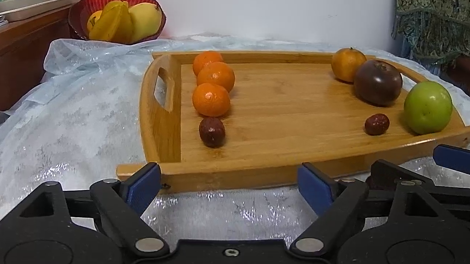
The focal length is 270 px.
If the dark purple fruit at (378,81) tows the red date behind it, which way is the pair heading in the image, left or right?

right

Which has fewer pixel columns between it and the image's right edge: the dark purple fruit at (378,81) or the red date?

the dark purple fruit

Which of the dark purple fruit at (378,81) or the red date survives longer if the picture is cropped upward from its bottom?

the dark purple fruit

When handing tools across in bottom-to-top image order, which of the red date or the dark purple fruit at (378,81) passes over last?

the dark purple fruit

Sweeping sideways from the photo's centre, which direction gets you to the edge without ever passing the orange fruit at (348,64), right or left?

left

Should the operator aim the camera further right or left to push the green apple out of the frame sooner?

left

